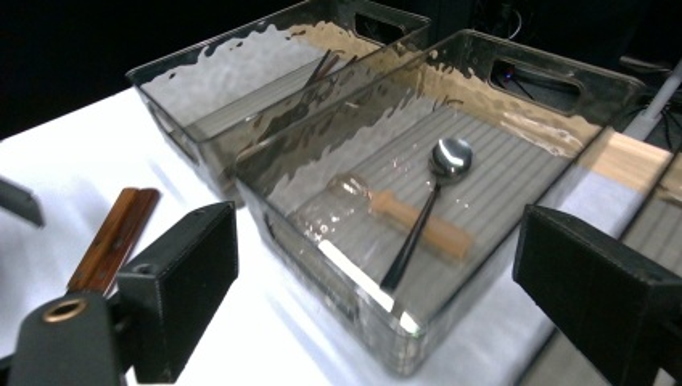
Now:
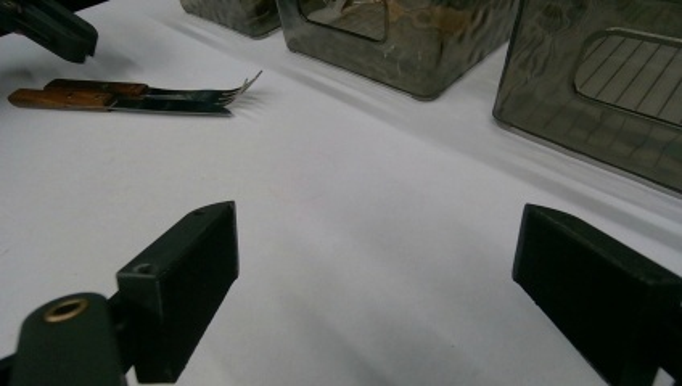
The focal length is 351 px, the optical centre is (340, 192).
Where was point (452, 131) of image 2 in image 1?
out of view
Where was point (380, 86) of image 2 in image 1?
[352, 336]
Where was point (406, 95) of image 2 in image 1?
[378, 363]
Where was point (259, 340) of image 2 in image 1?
out of view
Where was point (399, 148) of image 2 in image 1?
out of view
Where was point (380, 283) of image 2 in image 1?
out of view
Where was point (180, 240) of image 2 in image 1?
on the gripper
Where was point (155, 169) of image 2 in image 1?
out of view
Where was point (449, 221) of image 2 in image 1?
out of view
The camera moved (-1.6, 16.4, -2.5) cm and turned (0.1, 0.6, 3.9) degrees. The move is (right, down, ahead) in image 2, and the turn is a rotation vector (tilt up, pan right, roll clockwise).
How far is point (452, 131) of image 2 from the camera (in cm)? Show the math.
In image 1: out of view, so can't triangulate
Depth ≈ 20.2 cm
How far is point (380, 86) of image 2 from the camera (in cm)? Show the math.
In image 1: (352, 336)
Lens distortion: small
With the camera's turn undone = (352, 336) rotated by (-0.1, -0.6, -3.9) degrees = (358, 336)
Parallax in y = 336 - 86 = 250 px
Pixels from centre = 336 - 192 = 144 px
Depth = (focal length * move down - pixels from centre * move ahead) / parallax = (351 * 16.4 - 144 * (-2.5)) / 250 = (5756.4 - (-360)) / 250 = 6116.4 / 250 = 24.5 cm
